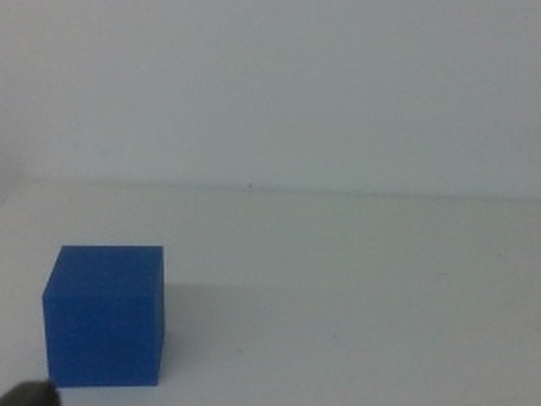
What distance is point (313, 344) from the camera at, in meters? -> Approximately 0.480 meters
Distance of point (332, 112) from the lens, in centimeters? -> Approximately 63.1 centimeters
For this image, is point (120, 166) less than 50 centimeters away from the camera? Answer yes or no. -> No
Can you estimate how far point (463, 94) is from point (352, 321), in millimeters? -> Approximately 204 millimeters
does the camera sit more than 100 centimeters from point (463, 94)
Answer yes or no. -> No
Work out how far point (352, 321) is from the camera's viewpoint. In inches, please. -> Approximately 19.8 inches
